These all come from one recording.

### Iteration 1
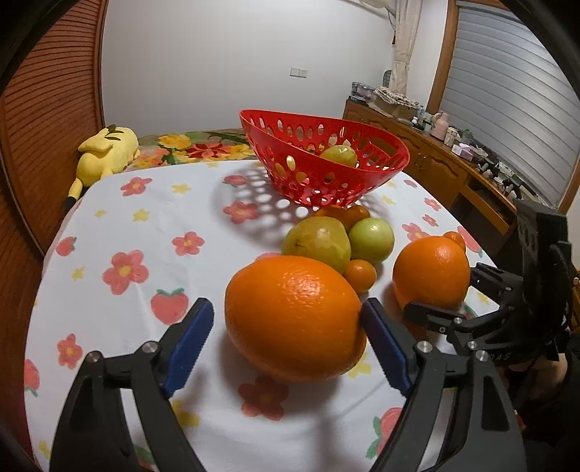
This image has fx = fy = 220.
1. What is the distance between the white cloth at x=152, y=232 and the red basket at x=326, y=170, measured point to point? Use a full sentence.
The white cloth at x=152, y=232 and the red basket at x=326, y=170 are 203 millimeters apart.
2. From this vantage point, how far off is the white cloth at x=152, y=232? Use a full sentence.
In this image, the depth of the white cloth at x=152, y=232 is roughly 221 millimeters.
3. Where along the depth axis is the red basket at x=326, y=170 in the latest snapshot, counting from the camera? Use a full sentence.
The camera sees the red basket at x=326, y=170 in the latest snapshot at a depth of 215 millimeters.

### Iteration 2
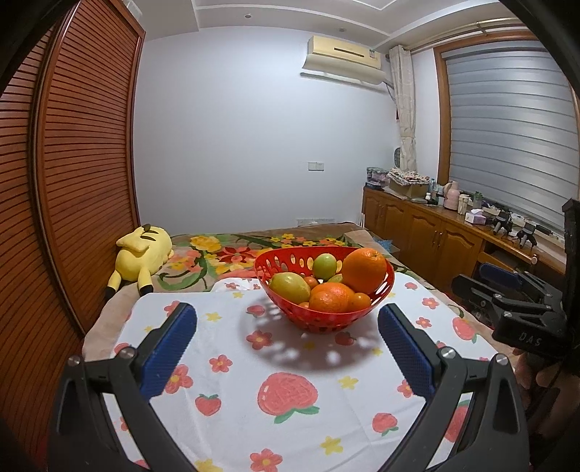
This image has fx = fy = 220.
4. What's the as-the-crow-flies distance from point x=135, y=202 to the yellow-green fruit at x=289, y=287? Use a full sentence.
The straight-line distance between point x=135, y=202 and the yellow-green fruit at x=289, y=287 is 1185 millimeters.
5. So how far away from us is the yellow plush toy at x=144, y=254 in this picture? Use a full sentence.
Along the camera's viewing axis, the yellow plush toy at x=144, y=254 is 853 millimeters out.
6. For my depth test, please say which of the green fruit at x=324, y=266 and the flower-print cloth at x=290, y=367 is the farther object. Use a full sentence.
Between the green fruit at x=324, y=266 and the flower-print cloth at x=290, y=367, the more distant from the lens is the green fruit.
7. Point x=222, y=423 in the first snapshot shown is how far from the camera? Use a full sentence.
Along the camera's viewing axis, point x=222, y=423 in the first snapshot shown is 107 millimeters out.
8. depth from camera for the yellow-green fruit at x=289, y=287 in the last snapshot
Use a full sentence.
The camera is separated from the yellow-green fruit at x=289, y=287 in the last snapshot by 339 millimeters.
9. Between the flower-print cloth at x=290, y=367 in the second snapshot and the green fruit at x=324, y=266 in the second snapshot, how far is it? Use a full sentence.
The straight-line distance between the green fruit at x=324, y=266 in the second snapshot and the flower-print cloth at x=290, y=367 in the second snapshot is 214 millimeters.
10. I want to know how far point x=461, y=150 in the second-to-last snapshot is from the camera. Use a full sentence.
The depth of point x=461, y=150 in the second-to-last snapshot is 1075 millimeters.
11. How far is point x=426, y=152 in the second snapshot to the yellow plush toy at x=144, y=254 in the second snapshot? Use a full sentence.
As the crow flies, point x=426, y=152 in the second snapshot to the yellow plush toy at x=144, y=254 in the second snapshot is 2488 millimeters.
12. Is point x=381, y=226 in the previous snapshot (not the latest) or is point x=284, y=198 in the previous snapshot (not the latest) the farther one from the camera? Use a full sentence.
Depth comparison of point x=381, y=226 in the previous snapshot (not the latest) and point x=284, y=198 in the previous snapshot (not the latest): the farther is point x=284, y=198 in the previous snapshot (not the latest).
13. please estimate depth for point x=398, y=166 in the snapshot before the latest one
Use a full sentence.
Point x=398, y=166 in the snapshot before the latest one is at a depth of 249 millimeters.
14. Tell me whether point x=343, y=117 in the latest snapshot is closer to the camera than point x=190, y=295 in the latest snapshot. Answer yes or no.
no
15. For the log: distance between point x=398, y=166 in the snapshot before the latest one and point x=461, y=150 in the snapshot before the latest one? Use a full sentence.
The distance separating point x=398, y=166 in the snapshot before the latest one and point x=461, y=150 in the snapshot before the latest one is roughly 1416 millimeters.
